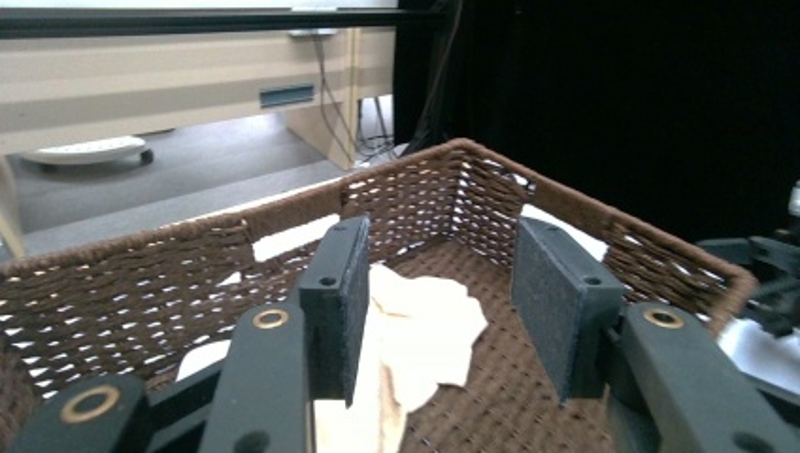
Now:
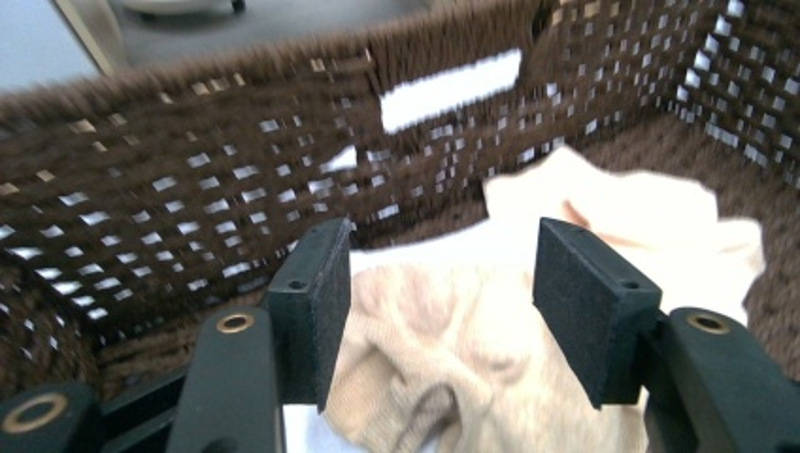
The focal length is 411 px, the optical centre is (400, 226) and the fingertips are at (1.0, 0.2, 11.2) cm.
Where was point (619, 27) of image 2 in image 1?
[395, 196]
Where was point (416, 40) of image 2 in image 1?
[271, 214]
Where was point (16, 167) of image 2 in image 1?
[42, 290]
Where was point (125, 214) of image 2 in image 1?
[92, 316]
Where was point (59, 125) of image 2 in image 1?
[72, 267]
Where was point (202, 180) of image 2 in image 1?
[144, 294]
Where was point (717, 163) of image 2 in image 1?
[476, 267]
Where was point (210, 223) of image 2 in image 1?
[144, 322]
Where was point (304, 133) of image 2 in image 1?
[207, 265]
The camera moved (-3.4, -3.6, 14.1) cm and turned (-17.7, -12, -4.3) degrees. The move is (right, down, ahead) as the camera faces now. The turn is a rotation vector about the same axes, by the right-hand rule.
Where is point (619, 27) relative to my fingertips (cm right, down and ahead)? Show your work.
Same point in image 1: (395, 196)
Lens distortion: small
With the camera's turn undone = (395, 196) rotated by (17.7, 12, 4.3) degrees = (493, 62)
Parallax in x = 493 - 619 = -126 px
Pixels from centre = 493 - 400 = 93 px
Depth = (focal length * move right - pixels from centre * move ahead) / parallax = (411 * (-3.4) - 93 * 14.1) / (-126) = (-1397.4 - 1311.3) / (-126) = -2708.7 / (-126) = 21.5 cm
Right of the camera ~ 11.6 cm
Down from the camera ~ -10.6 cm
From the fingertips = (right, down, depth) - fingertips = (11.6, -10.6, 21.5) - (1.0, 0.2, 11.2) = (10.6, -10.8, 10.3) cm
Is that point where the fingertips would close? no
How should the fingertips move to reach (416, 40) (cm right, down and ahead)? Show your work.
Same point in image 1: (271, 214)
Lens distortion: small
With the camera's turn undone = (271, 214) rotated by (17.7, 12, 4.3) degrees = (363, 78)
Parallax in x = 363 - 416 = -53 px
Pixels from centre = 363 - 400 = -37 px
Depth = (focal length * move right - pixels from centre * move ahead) / parallax = (411 * (-3.4) - (-37) * 14.1) / (-53) = (-1397.4 - (-521.7)) / (-53) = -875.7 / (-53) = 16.5 cm
Right of the camera = (x - centre x) * depth / focal length = (416 - 400) * 16.5 / 411 = 0.6 cm
Down from the camera = (y - centre y) * depth / focal length = (40 - 226) * 16.5 / 411 = -7.5 cm
From the fingertips = (right, down, depth) - fingertips = (0.6, -7.5, 16.5) - (1.0, 0.2, 11.2) = (-0.4, -7.7, 5.3) cm
Is that point where the fingertips would close? no
